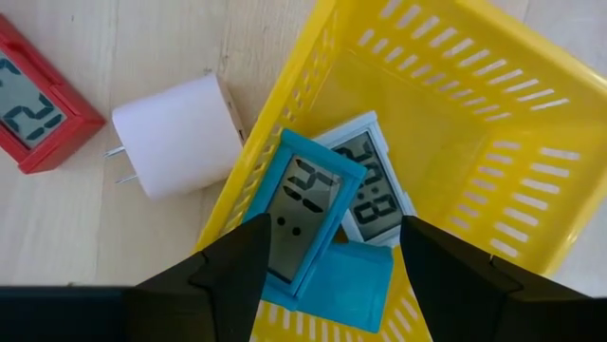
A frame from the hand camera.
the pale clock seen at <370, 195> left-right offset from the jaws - Right: 1.8 cm
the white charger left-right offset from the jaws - Left: 6.0 cm
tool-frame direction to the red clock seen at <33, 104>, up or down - Up
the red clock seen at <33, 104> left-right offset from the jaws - Left: 12.3 cm
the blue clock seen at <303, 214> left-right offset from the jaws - Left: 1.1 cm
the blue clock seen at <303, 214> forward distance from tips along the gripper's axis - 0.9 cm
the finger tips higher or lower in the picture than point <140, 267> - Higher
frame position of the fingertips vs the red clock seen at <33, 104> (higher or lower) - Lower
